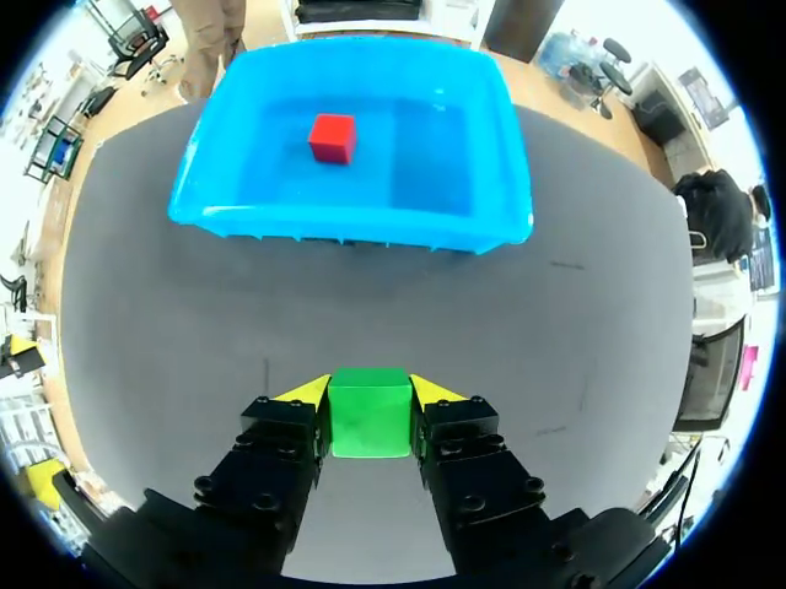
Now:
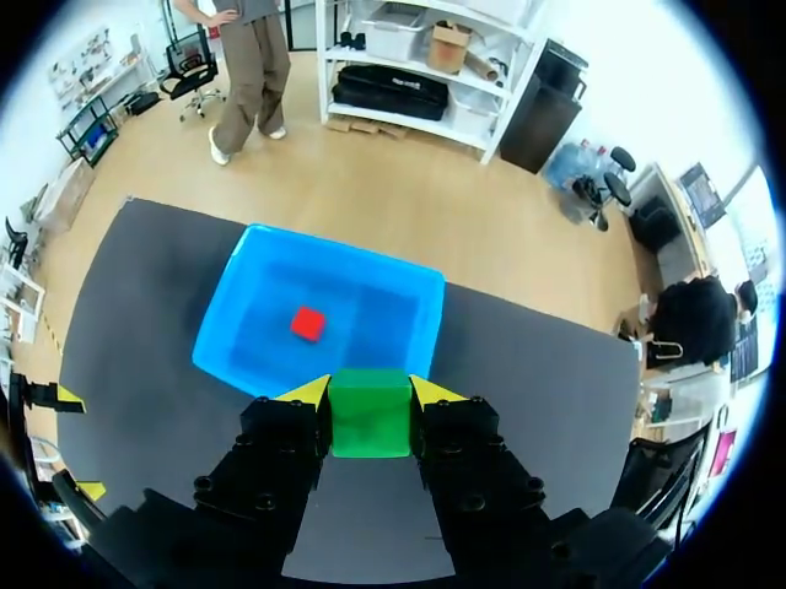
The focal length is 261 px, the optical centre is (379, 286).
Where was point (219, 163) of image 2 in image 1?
hidden
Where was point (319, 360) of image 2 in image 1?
[355, 186]
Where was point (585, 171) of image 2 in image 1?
[579, 58]
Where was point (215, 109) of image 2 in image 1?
[175, 71]
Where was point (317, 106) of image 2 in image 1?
[283, 34]
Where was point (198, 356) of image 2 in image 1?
[177, 209]
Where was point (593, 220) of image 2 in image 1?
[596, 107]
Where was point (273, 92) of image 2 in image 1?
[233, 30]
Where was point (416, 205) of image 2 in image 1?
hidden
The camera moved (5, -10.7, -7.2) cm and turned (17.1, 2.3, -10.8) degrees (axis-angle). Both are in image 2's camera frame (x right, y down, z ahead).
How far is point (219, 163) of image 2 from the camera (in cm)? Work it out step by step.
Match in image 1: hidden, so can't triangulate
Depth ≈ 131.6 cm
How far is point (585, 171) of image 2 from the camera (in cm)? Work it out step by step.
Match in image 1: (579, 58)
Lens distortion: too large to triangulate
Depth ≈ 121.5 cm
